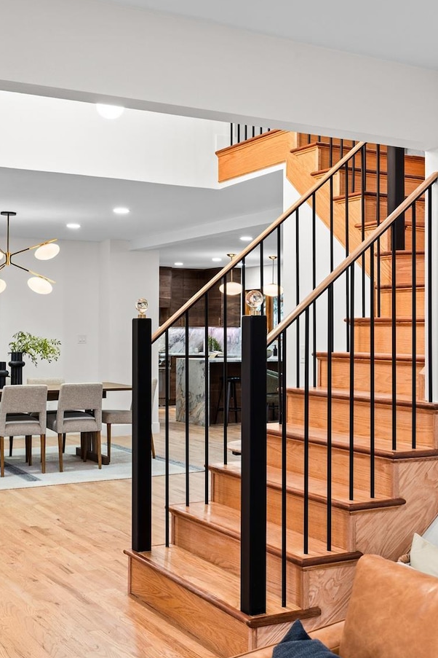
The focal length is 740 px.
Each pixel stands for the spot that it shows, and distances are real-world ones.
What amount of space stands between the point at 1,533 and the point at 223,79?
3.39 metres

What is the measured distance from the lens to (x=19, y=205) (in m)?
7.34

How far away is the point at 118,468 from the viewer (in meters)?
7.31

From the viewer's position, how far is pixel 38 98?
5852mm

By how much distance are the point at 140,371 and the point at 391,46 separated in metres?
1.90

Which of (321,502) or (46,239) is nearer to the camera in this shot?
(321,502)

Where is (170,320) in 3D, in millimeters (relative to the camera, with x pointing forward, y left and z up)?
(3856, 254, 42)

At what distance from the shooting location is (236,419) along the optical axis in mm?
11103

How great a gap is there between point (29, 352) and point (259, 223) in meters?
2.94

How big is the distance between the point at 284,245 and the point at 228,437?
437 centimetres

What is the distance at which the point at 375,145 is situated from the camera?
227 inches

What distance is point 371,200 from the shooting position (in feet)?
16.1

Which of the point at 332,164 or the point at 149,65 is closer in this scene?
the point at 149,65

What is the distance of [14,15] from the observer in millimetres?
2601

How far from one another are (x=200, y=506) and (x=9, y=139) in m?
3.39

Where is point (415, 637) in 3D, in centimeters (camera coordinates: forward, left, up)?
(155, -42, -65)

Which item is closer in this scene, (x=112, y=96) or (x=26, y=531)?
(x=112, y=96)

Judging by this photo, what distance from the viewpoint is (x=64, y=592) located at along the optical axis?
3.74m

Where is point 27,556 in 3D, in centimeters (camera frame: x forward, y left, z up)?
(437, 114, -135)

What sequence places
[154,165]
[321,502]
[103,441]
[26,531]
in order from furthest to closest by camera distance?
[103,441]
[154,165]
[26,531]
[321,502]

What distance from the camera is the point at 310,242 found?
17.3ft

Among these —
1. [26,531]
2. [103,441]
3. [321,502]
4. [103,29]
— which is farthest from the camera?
[103,441]

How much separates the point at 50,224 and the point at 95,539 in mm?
4730
